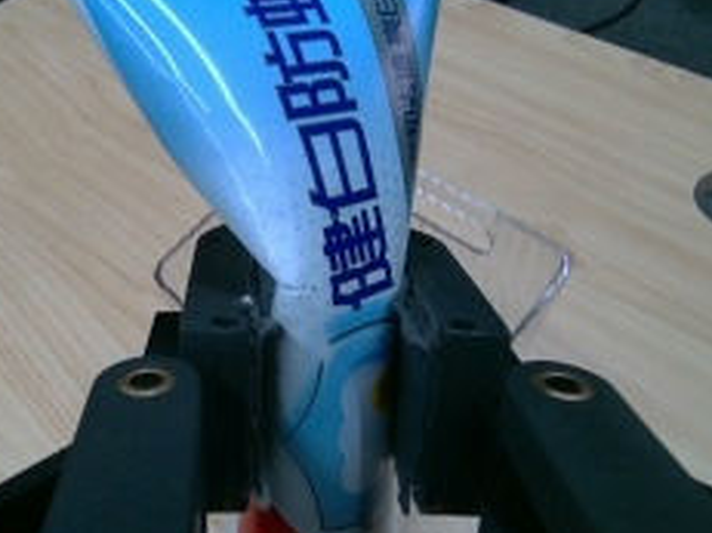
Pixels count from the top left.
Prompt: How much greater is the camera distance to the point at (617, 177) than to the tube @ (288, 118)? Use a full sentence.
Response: The extra depth of the point at (617, 177) over the tube @ (288, 118) is 31.3 cm.

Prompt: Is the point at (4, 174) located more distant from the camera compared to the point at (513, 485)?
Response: Yep

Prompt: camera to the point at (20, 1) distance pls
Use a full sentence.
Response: The camera's distance to the point at (20, 1) comes out to 53.0 cm.

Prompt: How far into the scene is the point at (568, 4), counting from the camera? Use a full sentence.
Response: The camera's distance to the point at (568, 4) comes out to 157.1 cm.

